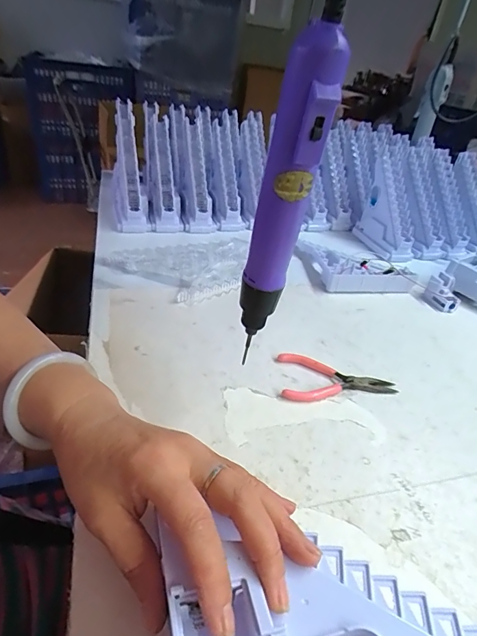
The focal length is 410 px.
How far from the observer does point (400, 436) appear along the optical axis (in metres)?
0.37

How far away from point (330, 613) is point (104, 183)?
2.717ft

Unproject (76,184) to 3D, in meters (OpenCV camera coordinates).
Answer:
(-0.938, -0.771, 2.365)

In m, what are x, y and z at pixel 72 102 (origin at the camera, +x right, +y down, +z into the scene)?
(-0.865, -1.127, 2.137)

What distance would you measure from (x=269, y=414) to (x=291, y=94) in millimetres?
254

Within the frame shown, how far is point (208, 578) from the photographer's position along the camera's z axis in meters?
0.19

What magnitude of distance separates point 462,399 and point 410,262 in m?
0.33

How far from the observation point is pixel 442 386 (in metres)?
0.43

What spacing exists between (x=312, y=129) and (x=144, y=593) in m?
0.27

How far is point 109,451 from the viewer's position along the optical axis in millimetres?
226

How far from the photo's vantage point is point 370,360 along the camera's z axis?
1.486ft

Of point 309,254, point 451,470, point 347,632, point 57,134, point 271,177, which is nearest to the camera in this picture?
point 347,632

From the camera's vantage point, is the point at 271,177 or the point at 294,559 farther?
the point at 271,177

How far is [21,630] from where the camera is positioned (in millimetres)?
315

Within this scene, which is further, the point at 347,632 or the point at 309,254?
the point at 309,254

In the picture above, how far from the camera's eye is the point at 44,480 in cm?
62.9

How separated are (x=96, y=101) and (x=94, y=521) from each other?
2364mm

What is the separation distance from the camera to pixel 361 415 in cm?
38.2

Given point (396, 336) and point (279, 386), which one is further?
point (396, 336)

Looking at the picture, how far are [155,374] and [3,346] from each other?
0.440ft

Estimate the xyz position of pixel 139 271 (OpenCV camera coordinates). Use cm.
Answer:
(-13.5, -6.4, 55.9)

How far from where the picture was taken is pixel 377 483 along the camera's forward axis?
1.063ft

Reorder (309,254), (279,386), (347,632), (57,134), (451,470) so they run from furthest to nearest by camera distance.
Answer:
(57,134), (309,254), (279,386), (451,470), (347,632)
